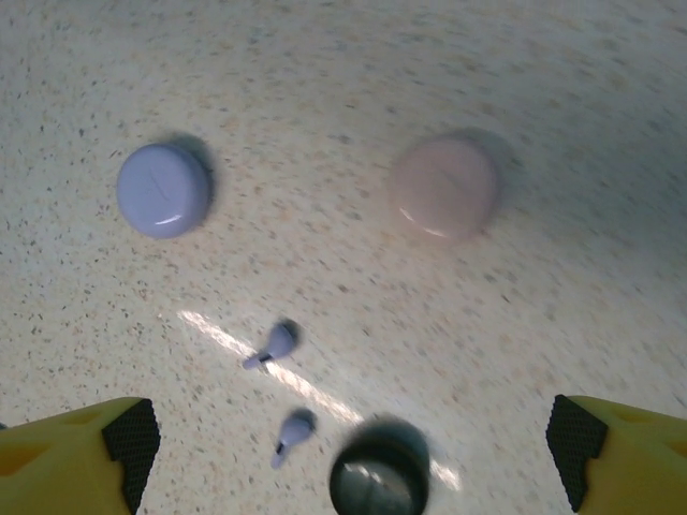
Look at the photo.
[request] The surface at (649, 246) — depth?
[A] 0.182 meters
[B] 0.302 meters
[reply] [A]
[request] Find out if the surface at (63, 129) is farther than 0.53 meters from the camera
[A] Yes
[B] No
[reply] [B]
[request] Figure out the depth difference between the surface at (292, 451) and the closer surface at (613, 105)
[A] 0.063 meters
[B] 0.019 meters
[C] 0.042 meters
[D] 0.028 meters
[reply] [C]
[request] Would you say the surface at (615, 84) sits under 0.07 meters away from the camera?
[A] Yes
[B] No
[reply] [B]
